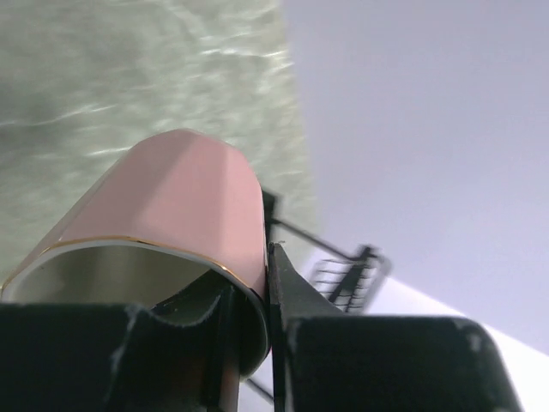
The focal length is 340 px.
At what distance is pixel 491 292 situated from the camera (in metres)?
0.812

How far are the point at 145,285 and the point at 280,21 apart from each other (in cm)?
47.6

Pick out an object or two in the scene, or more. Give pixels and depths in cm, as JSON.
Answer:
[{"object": "pink cup", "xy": [180, 206], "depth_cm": 11.4}]

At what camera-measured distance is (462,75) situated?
0.429 metres

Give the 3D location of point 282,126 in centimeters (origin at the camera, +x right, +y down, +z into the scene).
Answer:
(1.8, -15.4, 63.5)

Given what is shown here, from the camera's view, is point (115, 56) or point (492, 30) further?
point (492, 30)

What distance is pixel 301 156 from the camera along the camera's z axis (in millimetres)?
760

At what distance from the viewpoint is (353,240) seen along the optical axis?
3.314 feet

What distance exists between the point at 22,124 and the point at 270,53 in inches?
14.04

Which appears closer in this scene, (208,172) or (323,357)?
(323,357)

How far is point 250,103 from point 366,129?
0.222m

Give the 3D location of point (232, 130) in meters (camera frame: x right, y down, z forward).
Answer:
(-0.063, -0.119, 0.511)

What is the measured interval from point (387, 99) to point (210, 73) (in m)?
0.278

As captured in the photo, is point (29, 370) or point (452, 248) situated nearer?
point (29, 370)

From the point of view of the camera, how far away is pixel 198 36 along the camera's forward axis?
1.273 ft

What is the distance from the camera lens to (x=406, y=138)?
0.570m

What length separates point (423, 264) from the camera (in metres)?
0.893

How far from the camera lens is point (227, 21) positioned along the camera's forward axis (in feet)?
1.362
